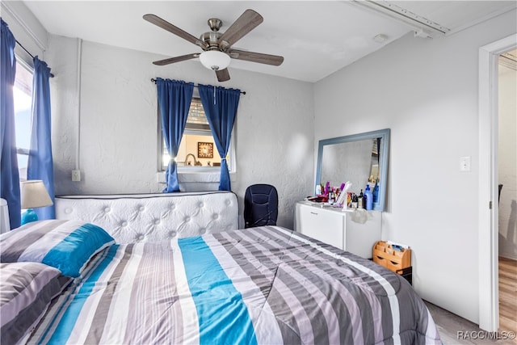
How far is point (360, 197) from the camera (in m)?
2.693
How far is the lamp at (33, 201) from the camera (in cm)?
163.8
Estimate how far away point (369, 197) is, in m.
2.657
